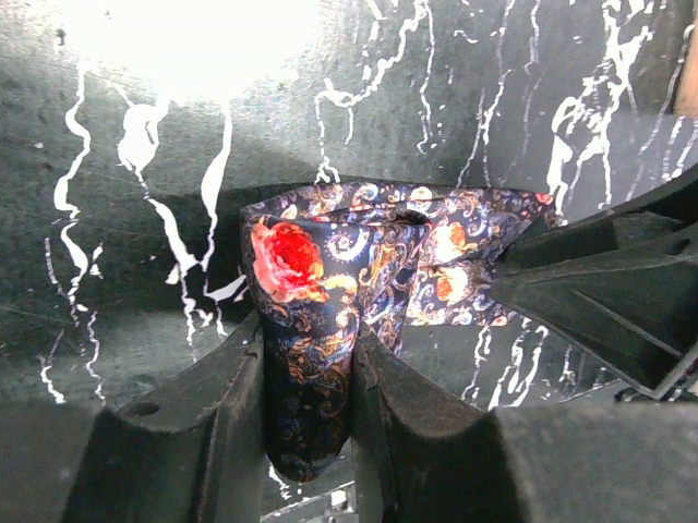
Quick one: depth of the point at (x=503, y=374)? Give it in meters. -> around 0.311 meters
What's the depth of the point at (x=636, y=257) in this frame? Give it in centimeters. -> around 19.1 centimeters
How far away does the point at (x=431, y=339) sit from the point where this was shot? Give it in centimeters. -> around 26.0 centimeters
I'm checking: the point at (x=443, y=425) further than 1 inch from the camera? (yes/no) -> yes
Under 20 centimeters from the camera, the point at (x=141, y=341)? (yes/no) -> yes
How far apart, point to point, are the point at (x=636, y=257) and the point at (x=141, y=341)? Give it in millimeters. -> around 192 millimeters
